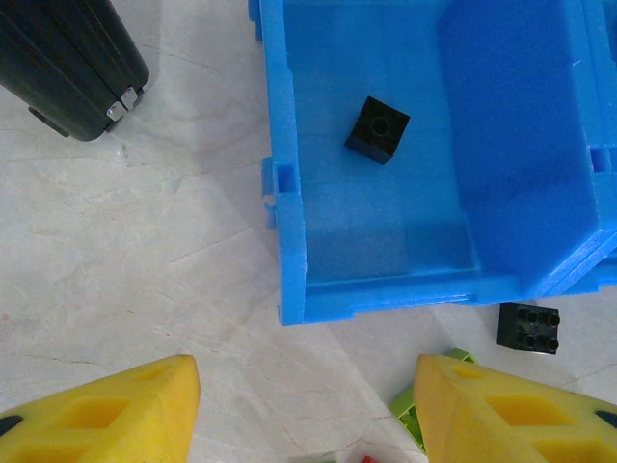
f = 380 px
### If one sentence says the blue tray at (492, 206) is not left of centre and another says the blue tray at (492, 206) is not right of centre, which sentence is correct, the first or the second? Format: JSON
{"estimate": "the first"}

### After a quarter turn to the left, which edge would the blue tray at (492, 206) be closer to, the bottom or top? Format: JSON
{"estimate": "top"}

